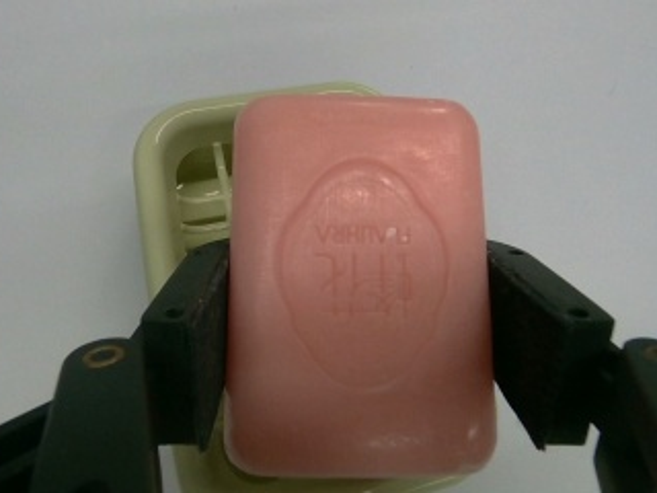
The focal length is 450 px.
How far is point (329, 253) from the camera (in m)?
0.082
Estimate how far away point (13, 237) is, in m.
0.150
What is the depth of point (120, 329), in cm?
14.5
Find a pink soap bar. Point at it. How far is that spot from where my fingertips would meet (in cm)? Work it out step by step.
Where the fingertips would meet: pixel (344, 276), depth ~ 11.4 cm
Pink soap bar: pixel (362, 370), depth ~ 8.1 cm
Forward = object depth - fingertip depth = 8.1 - 11.4 = -3.3 cm
Right of the fingertips ~ 0.1 cm
Down from the fingertips ~ 1.5 cm
Distance = sqrt(forward**2 + right**2 + down**2) = sqrt((-3.3)**2 + 0.1**2 + 1.5**2) = 3.6 cm
